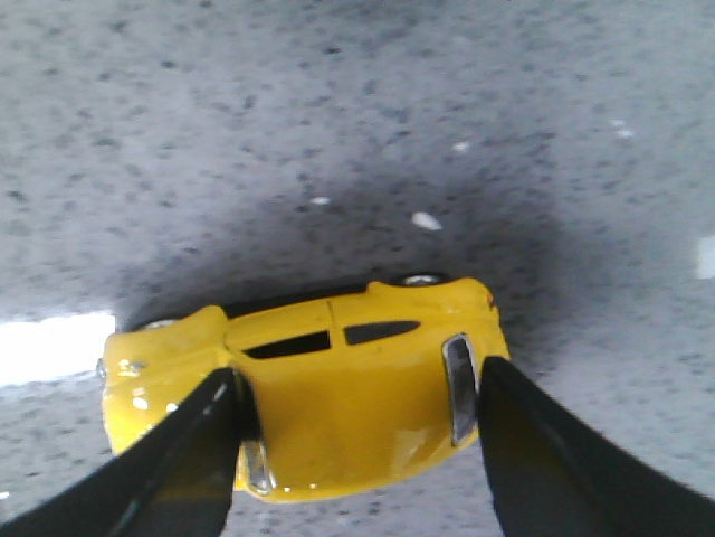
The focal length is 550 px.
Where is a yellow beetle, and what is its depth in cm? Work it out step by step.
Pixel: (361, 379)
Opposite edges: (293, 303), (323, 498)
Span in the image = sqrt((323 - 293)**2 + (498 - 303)**2) = 197 px
Actual span ~ 4.0 cm
Distance from the camera = focal length * actual span / span in the image = 550 * 4.0 / 197 = 11.2 cm
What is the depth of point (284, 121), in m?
0.144
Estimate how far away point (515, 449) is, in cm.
9.3
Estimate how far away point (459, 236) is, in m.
0.155
